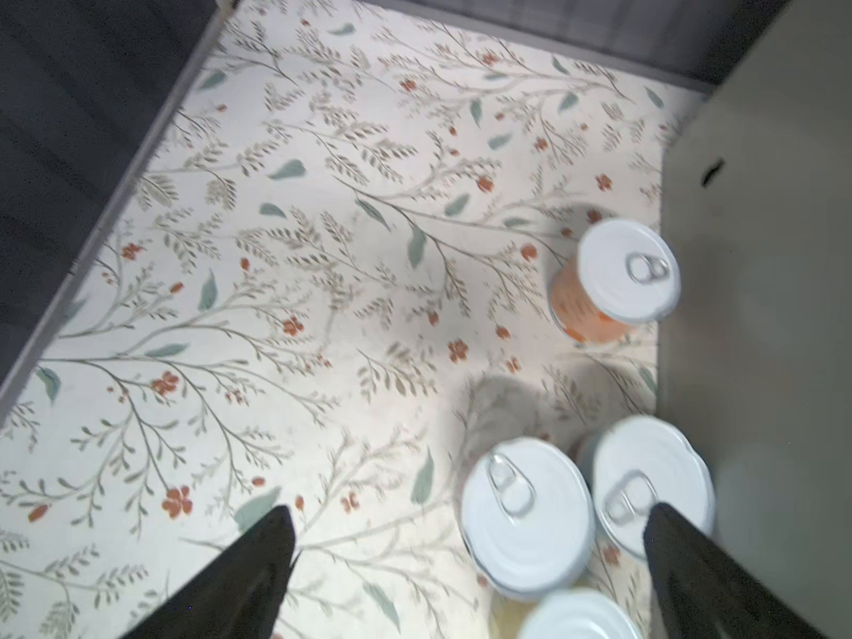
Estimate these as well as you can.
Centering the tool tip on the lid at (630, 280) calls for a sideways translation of 4.6 in to the right.
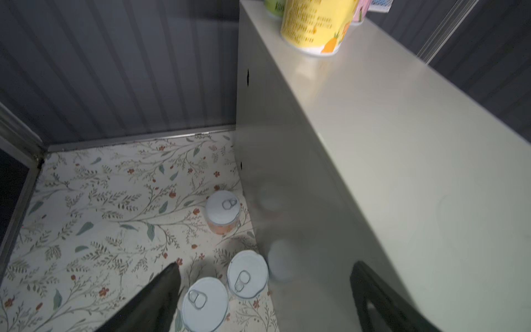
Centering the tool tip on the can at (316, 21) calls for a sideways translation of 2.1 in to the right.
